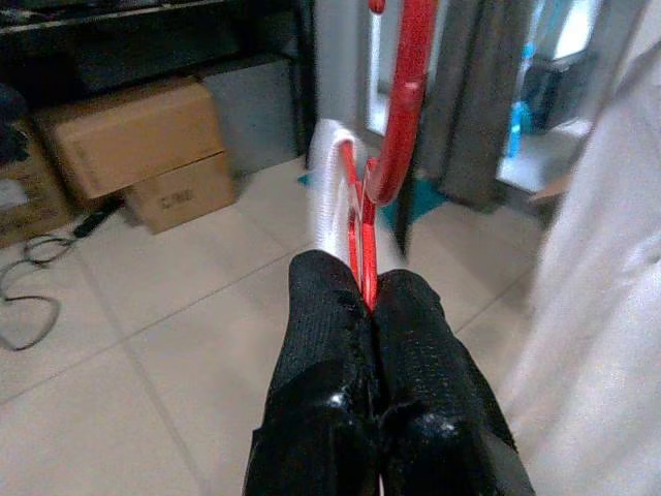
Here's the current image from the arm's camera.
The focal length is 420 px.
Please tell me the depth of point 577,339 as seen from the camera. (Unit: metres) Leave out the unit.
0.426

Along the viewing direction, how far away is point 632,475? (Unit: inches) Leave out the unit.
14.6

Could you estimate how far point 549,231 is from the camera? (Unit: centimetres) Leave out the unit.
51.7

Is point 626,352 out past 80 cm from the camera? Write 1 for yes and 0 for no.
0

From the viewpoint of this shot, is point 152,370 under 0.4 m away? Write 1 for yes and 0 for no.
0

